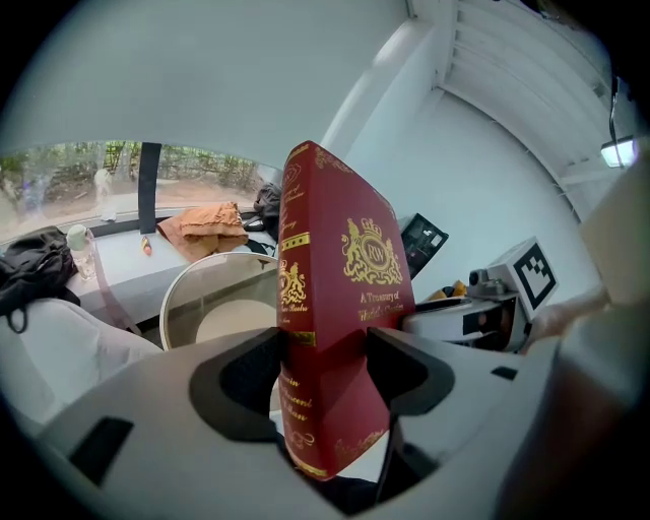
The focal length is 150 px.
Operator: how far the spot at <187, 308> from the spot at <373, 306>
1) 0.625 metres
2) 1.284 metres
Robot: 1)
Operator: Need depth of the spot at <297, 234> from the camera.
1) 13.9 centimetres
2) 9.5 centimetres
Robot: 2)
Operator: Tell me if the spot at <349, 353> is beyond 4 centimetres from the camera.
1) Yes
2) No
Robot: 1)
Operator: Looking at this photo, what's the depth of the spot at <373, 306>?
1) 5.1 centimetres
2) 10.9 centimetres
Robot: 2)
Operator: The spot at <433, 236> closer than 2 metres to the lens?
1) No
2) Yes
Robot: 2)
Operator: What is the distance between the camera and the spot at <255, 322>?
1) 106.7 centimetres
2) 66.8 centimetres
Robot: 2)
